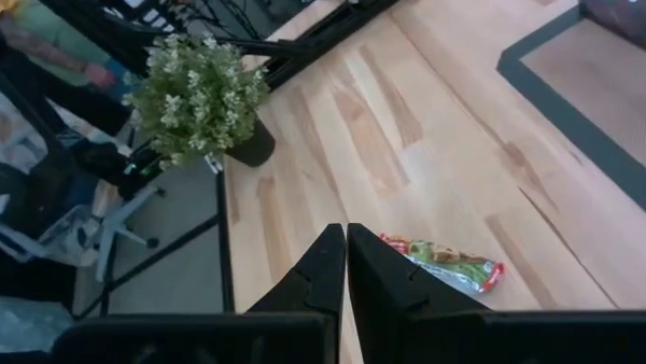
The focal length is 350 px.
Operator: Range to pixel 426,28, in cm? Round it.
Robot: It's roughly 52 centimetres from the lens.
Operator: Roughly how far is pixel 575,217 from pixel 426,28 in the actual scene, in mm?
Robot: ~342 millimetres
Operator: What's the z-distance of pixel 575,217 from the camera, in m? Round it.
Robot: Maybe 0.31 metres.
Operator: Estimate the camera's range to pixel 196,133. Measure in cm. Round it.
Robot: 43 centimetres.
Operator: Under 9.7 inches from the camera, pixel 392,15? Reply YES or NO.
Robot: NO
